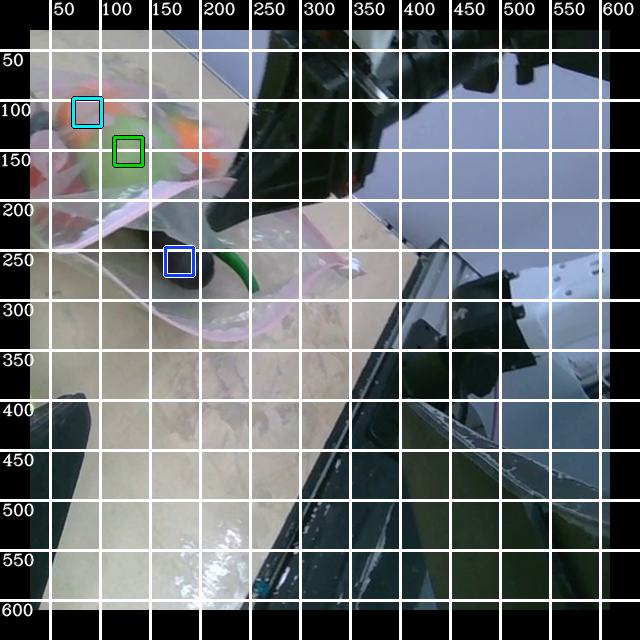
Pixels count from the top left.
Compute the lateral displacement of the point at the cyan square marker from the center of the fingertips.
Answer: left by 12.7 cm
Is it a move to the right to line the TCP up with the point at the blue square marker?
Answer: no
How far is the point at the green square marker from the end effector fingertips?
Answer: ~28.9 cm
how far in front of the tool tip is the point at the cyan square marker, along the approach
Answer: ~29.2 cm
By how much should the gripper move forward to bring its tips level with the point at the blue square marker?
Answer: ~23.9 cm
